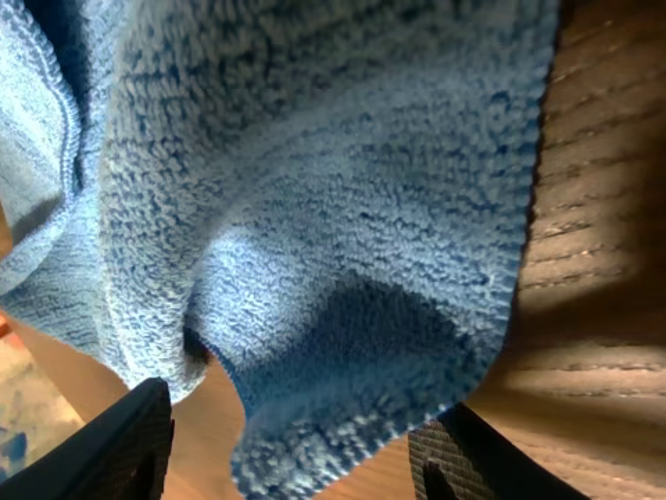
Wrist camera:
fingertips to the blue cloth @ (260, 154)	5.4 centimetres
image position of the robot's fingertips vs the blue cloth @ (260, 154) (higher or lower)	lower
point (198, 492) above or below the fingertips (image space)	below
